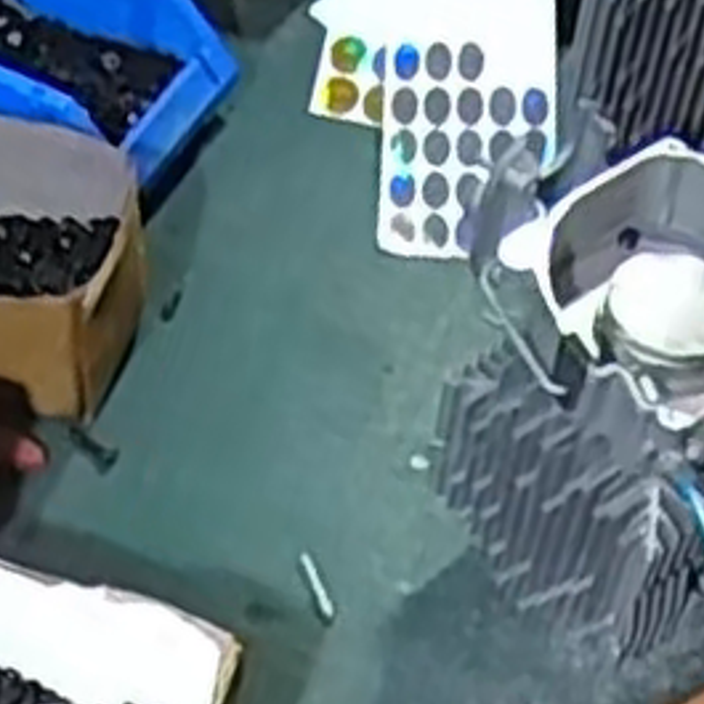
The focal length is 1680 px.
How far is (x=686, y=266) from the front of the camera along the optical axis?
25.74 inches

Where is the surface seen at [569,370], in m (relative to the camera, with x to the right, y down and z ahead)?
(0.080, 0.007, 0.615)

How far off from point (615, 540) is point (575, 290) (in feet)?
0.33

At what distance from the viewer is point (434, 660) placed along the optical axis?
761 mm

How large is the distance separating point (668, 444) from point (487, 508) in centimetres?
14.5

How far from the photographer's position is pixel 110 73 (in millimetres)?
930

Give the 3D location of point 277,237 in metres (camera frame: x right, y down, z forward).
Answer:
(-0.040, -0.062, 0.907)

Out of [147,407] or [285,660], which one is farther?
[147,407]

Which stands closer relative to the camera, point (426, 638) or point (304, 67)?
point (426, 638)

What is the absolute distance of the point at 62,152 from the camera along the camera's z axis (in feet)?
2.68

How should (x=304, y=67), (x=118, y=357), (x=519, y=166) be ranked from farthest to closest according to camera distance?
(x=304, y=67) → (x=118, y=357) → (x=519, y=166)

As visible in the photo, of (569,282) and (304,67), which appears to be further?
(304,67)

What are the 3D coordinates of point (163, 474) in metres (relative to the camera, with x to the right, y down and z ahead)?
(-0.091, 0.059, 0.808)

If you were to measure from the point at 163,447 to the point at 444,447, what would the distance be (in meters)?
0.16

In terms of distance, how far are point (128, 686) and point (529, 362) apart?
0.22 meters

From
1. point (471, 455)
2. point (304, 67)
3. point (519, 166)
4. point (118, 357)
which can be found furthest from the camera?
point (304, 67)

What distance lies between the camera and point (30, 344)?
2.549 ft

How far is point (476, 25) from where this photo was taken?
94.5 cm

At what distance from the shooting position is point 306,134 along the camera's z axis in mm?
940

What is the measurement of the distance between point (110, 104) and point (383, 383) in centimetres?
22.0

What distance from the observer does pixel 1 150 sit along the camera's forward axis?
82.2 centimetres

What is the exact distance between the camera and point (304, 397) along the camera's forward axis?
0.85 m

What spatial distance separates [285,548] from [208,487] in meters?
0.05
